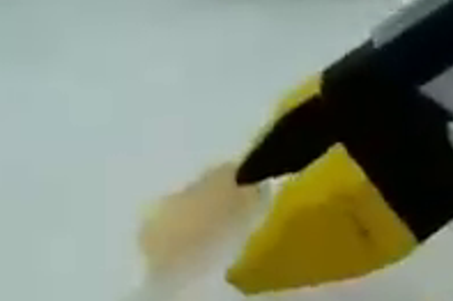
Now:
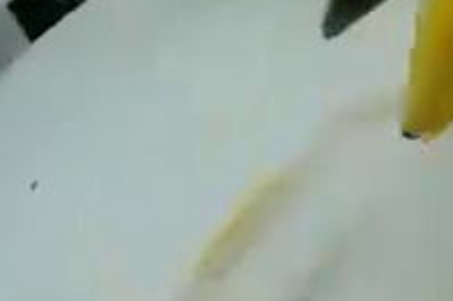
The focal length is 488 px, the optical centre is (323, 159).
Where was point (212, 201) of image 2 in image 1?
[168, 201]
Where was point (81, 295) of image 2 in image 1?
[2, 253]
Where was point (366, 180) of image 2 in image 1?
hidden
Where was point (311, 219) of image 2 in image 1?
hidden
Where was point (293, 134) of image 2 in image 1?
hidden
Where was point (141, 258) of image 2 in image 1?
[77, 236]
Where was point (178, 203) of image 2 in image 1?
[130, 191]
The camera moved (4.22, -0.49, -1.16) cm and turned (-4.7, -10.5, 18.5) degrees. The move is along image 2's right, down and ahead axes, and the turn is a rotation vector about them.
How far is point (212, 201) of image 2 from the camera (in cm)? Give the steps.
Same point in image 1: (168, 201)
Lens distortion: too large to triangulate
Depth ≈ 32.8 cm
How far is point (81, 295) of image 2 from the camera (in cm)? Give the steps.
Same point in image 1: (2, 253)
Lens distortion: too large to triangulate
Depth ≈ 29.9 cm
